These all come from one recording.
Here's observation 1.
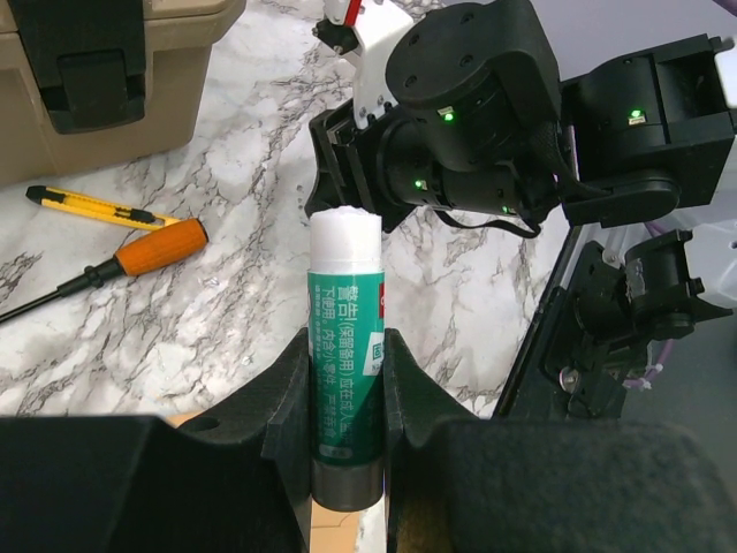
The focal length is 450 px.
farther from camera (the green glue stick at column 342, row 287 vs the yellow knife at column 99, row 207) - the yellow knife
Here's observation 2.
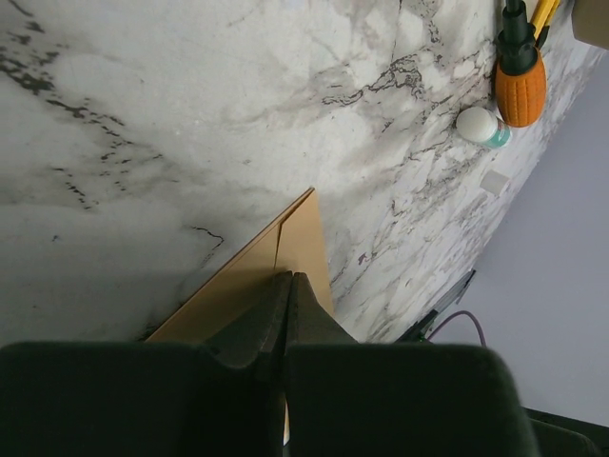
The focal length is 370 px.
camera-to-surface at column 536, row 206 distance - 68.8 centimeters
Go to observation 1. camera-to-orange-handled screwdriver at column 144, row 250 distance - 32.4 centimeters
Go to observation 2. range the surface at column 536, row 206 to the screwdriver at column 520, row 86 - 57.2 centimeters
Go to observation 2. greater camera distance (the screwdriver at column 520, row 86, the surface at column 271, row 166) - the screwdriver at column 520, row 86
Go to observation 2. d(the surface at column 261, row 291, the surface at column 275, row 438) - 7.3 centimeters
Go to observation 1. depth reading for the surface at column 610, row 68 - 23.6 centimeters
